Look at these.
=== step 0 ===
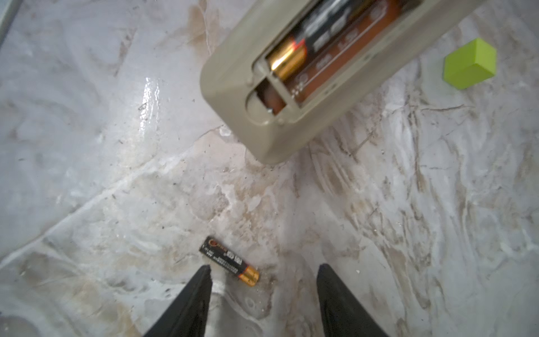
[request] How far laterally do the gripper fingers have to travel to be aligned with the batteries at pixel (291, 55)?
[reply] right: 1.0cm
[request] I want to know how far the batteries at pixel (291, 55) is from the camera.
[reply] 6.5cm
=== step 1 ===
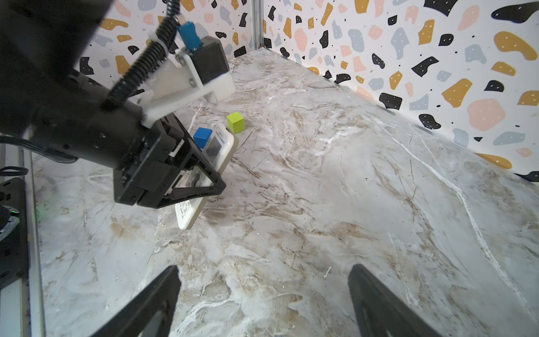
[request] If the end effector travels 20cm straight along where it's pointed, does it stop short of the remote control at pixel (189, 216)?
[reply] no
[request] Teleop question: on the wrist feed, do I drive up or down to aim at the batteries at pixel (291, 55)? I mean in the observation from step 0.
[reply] up
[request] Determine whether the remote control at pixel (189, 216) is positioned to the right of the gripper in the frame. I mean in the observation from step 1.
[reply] no
